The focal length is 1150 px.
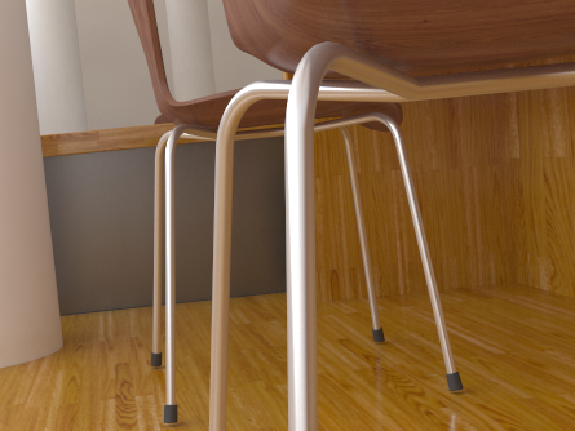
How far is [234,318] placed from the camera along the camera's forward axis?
229cm

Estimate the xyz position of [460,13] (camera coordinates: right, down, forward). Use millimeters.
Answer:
(72, -85, 495)

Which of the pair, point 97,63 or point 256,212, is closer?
point 256,212

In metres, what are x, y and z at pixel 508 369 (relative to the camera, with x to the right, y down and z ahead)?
(0.30, 0.21, 1.57)

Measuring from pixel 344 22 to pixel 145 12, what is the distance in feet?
3.19

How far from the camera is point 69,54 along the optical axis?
8923mm

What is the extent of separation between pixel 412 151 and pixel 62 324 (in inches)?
32.5

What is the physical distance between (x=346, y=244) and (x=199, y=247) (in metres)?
0.38

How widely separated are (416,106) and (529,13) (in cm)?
194

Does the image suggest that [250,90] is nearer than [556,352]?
Yes

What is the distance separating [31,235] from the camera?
2.00 metres

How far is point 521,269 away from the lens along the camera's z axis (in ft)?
7.98

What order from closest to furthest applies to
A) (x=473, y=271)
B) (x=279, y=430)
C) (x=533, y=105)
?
(x=279, y=430) → (x=533, y=105) → (x=473, y=271)

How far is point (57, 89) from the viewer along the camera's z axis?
888 cm

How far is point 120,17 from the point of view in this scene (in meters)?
13.3

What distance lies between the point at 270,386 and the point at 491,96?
1.09 meters

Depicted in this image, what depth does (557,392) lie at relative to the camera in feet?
4.64

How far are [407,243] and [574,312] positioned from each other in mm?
506

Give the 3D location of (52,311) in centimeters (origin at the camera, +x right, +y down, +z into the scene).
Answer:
(-43, 17, 205)

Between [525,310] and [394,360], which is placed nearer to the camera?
[394,360]

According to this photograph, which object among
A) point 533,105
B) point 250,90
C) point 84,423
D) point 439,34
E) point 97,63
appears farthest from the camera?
point 97,63

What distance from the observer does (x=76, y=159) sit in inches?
101

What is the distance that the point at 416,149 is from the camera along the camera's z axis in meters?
2.43
